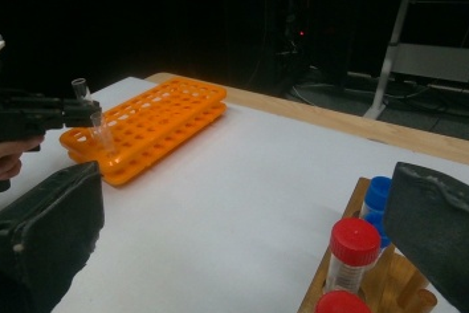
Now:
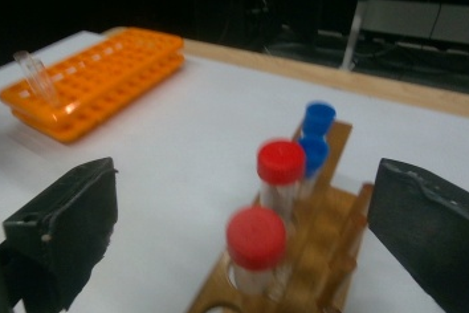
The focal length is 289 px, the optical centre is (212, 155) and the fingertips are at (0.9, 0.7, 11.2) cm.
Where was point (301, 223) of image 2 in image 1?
[369, 297]
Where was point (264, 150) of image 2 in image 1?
[338, 227]
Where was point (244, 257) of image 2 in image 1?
out of view
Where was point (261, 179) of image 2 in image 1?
[336, 256]
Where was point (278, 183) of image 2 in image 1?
[355, 264]
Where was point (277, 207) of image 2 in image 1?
[348, 282]
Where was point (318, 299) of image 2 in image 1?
out of view
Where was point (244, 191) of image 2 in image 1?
[293, 246]
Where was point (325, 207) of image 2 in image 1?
[389, 277]
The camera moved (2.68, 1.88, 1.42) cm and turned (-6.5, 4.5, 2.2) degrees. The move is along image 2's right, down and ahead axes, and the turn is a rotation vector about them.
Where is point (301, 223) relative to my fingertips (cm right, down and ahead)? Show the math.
In image 1: (369, 297)
Lens distortion: small
Without the rotation = (369, 297) rotated by (6.5, -4.5, -2.2) degrees = (339, 249)
Disparity in x = 339 - 301 = 38 px
Pixels from centre = 339 - 212 = 127 px
Depth = (focal length · move right - pixels from centre · move ahead) / disparity = (289 · 2.68 - 127 · 1.42) / 38 = (774.52 - 180.34) / 38 = 594.18 / 38 = 15.6 cm
Right of the camera = (x - centre x) · depth / focal length = (301 - 212) · 15.6 / 289 = 4.8 cm
Down from the camera = (y - centre y) · depth / focal length = (223 - 155) · 15.6 / 289 = 3.7 cm
Offset = (right, down, depth) - fingertips = (4.8, 3.7, 15.6) - (0.9, 0.7, 11.2) = (3.9, 3.0, 4.4) cm
Between the fingers? no
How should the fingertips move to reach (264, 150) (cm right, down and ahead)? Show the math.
In image 1: (338, 227)
Lens distortion: small
Without the rotation = (338, 227) rotated by (6.5, -4.5, -2.2) degrees = (312, 187)
Disparity in x = 312 - 264 = 48 px
Pixels from centre = 312 - 212 = 100 px
Depth = (focal length · move right - pixels from centre · move ahead) / disparity = (289 · 2.68 - 100 · 1.42) / 48 = (774.52 - 142) / 48 = 632.52 / 48 = 13.2 cm
Right of the camera = (x - centre x) · depth / focal length = (264 - 212) · 13.2 / 289 = 2.4 cm
Down from the camera = (y - centre y) · depth / focal length = (150 - 155) · 13.2 / 289 = -0.2 cm
Offset = (right, down, depth) - fingertips = (2.4, -0.2, 13.2) - (0.9, 0.7, 11.2) = (1.5, -0.9, 2.0) cm
Between the fingers? no
